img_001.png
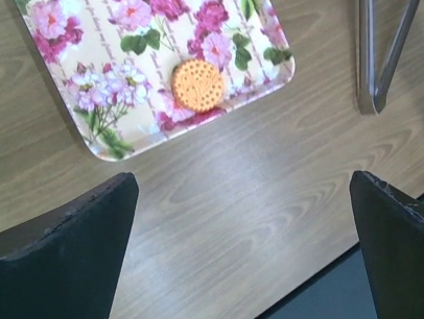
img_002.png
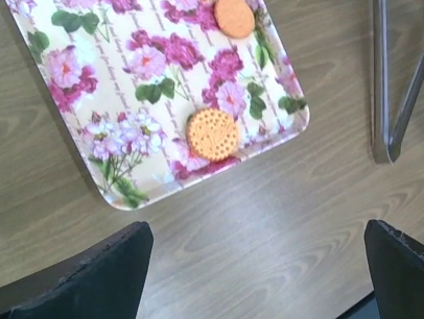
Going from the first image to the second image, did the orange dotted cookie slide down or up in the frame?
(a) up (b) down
b
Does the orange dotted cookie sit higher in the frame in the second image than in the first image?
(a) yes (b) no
b
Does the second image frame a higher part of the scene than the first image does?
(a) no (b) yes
b
